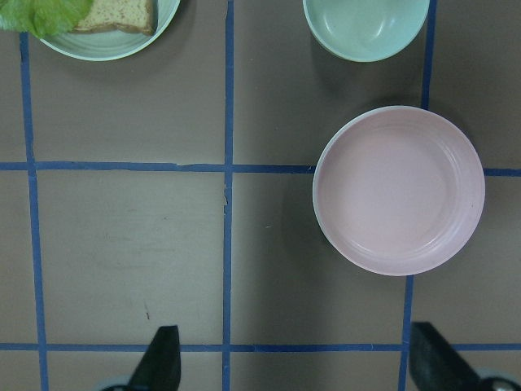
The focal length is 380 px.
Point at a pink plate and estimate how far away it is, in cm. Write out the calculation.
Position in the image: (399, 181)
Edge pixels: (338, 251), (459, 130)
Size in pixels = √((459 - 338)² + (251 - 130)²) = 171 px
True size ≈ 20.0 cm
Depth = focal length × true size / size in pixels = 380 × 20.0 / 171 = 44.4 cm
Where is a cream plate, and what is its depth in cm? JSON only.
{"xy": [100, 46], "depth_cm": 43.5}
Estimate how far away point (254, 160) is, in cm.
47.1
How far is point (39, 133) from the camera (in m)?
0.456
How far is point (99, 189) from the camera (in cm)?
46.8
